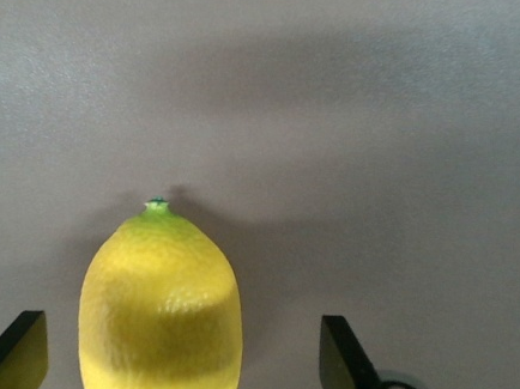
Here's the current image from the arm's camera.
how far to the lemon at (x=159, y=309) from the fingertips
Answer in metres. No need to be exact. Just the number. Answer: 0.02
